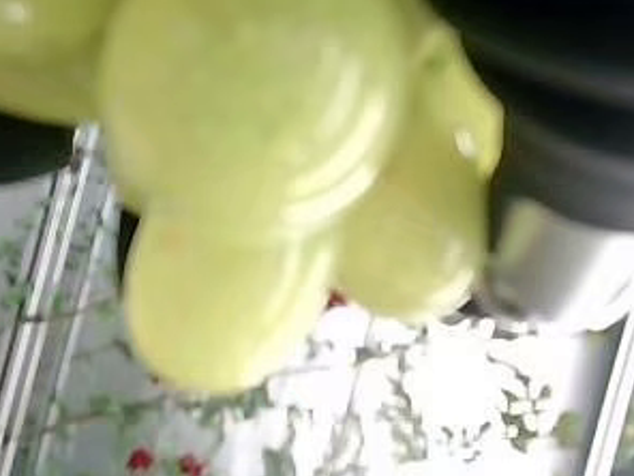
**what depth is the spot at (598, 108) at
Use cm. Return JSON.**
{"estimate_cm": 7.0}

**Tell me the distance between the camera and the spot at (195, 367). Use cm. Return JSON.**
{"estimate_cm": 9.0}

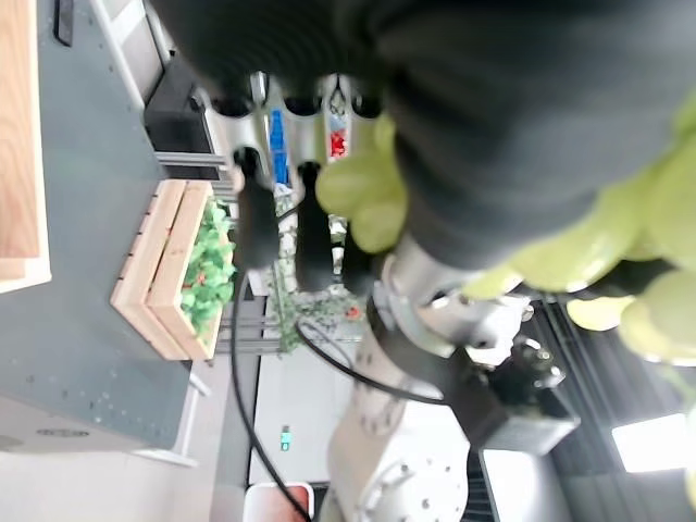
**what depth is the spot at (190, 355) at
Use cm. Return JSON.**
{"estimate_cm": 92.9}

**Tell me the distance between the camera and the spot at (638, 337). Use cm. Return JSON.**
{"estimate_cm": 11.6}

